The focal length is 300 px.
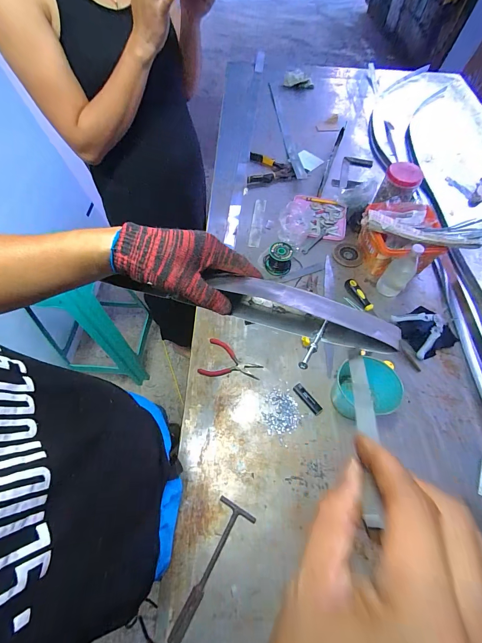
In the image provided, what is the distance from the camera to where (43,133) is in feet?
4.325

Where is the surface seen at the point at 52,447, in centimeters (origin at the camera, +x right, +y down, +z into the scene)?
(-16.6, 11.1, 26.3)

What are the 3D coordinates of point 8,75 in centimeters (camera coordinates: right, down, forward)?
(-90.3, -95.5, 116.2)

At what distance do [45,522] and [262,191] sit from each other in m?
1.097

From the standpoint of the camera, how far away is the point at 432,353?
778 millimetres

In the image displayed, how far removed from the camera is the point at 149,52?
55.6 cm

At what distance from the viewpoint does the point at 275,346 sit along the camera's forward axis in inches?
30.73

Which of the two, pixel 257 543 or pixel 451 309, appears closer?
pixel 257 543

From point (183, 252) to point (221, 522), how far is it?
54.0cm

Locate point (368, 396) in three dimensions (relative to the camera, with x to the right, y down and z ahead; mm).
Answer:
(98, 58, 231)

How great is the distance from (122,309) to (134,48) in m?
1.311

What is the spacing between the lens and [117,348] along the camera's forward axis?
3.776ft

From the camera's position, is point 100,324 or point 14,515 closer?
point 14,515

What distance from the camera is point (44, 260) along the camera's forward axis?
0.315 metres

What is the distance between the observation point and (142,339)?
5.349 feet

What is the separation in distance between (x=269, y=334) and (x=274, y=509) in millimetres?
396

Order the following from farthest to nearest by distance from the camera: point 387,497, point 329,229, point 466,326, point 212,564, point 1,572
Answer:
point 329,229 > point 466,326 > point 212,564 > point 1,572 > point 387,497

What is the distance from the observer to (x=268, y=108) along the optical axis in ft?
4.977

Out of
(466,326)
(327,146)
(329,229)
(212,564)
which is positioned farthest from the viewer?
(327,146)

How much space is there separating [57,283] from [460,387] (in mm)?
879

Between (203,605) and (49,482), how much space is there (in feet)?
1.574

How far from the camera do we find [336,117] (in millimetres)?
1329
